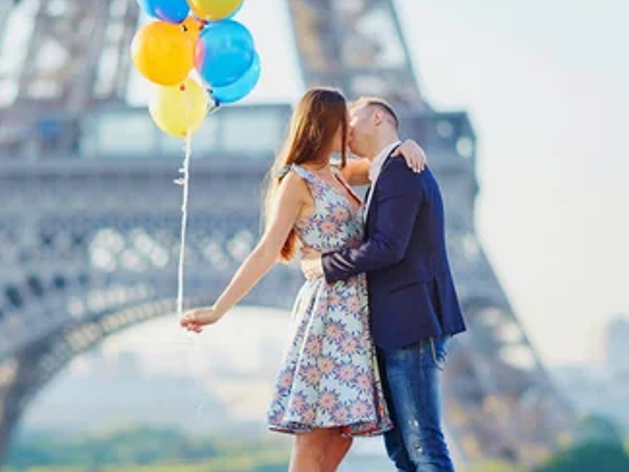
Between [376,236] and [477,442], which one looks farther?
[477,442]

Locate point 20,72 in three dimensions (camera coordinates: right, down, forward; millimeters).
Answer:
(-4134, -2299, 27561)

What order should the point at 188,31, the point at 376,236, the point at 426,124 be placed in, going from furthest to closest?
the point at 426,124, the point at 188,31, the point at 376,236

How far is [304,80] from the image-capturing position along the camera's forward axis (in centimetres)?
2724

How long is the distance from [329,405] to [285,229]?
27.2 inches

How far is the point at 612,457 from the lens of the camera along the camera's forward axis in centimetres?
3197

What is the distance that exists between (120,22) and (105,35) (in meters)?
0.59

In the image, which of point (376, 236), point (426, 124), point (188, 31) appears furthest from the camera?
point (426, 124)

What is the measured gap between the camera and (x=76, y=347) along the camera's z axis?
31482 mm

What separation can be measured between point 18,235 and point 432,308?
20.4 m

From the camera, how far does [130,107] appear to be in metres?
27.4

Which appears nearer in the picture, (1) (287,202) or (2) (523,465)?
(1) (287,202)

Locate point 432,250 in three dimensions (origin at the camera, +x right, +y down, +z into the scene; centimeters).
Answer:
(45, 6, 750)

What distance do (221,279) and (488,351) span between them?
12.4ft

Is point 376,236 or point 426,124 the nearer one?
point 376,236

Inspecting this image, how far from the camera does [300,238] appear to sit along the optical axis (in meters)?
7.60

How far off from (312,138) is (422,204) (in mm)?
488

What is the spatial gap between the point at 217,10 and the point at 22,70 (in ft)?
62.9

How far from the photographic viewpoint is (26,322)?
2707 centimetres

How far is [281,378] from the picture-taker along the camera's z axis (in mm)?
7516

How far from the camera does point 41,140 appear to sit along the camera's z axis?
27.8 metres

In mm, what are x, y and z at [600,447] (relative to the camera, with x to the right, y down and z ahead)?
(4632, 3429, 31995)

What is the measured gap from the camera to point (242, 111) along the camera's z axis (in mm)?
27012
